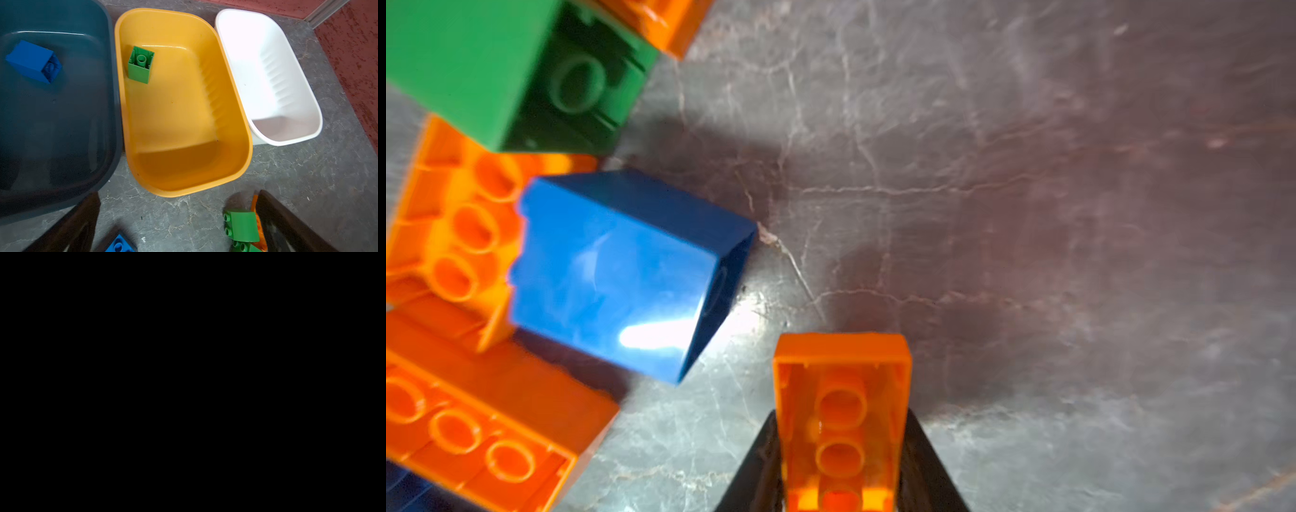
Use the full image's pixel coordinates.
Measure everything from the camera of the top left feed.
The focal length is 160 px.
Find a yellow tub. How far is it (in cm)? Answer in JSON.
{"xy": [174, 115], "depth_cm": 26.2}
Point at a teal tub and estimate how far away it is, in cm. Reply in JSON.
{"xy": [38, 127], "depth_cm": 20.2}
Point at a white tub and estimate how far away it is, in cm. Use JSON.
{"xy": [271, 78], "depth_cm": 35.2}
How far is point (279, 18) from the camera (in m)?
0.471
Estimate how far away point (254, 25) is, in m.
0.341
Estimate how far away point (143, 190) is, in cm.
21.6
